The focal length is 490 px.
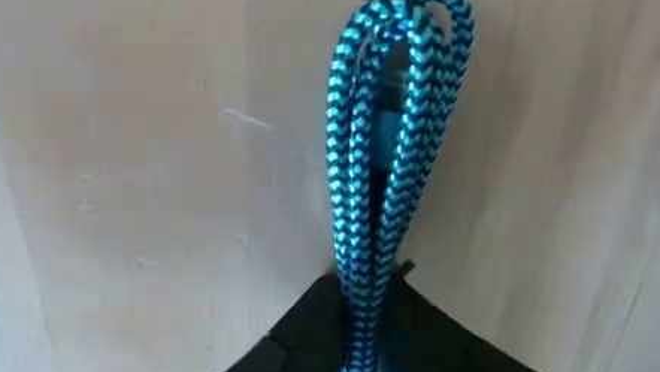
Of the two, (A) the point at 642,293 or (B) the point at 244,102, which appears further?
(A) the point at 642,293

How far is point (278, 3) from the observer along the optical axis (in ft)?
0.215

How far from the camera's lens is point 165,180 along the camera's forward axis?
2.93 inches

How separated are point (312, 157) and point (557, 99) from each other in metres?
0.039

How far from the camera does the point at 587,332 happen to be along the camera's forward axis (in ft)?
0.322

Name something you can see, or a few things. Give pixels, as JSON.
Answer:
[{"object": "blue braided USB cable", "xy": [396, 97]}]

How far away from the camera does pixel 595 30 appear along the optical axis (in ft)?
0.242

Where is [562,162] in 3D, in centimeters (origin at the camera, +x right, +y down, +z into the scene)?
(3.8, -0.4, 8.1)

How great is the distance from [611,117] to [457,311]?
0.138 ft

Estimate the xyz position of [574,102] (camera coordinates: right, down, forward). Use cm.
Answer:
(3.8, -1.3, 7.7)

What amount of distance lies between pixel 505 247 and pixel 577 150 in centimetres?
2.0

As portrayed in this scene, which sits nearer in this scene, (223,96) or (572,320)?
(223,96)

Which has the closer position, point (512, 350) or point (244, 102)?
point (244, 102)

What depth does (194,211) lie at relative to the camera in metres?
0.077

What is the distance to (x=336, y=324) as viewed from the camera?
3.12 inches

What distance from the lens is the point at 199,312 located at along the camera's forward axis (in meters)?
0.085

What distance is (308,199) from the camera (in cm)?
8.0

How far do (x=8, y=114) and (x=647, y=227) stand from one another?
108mm
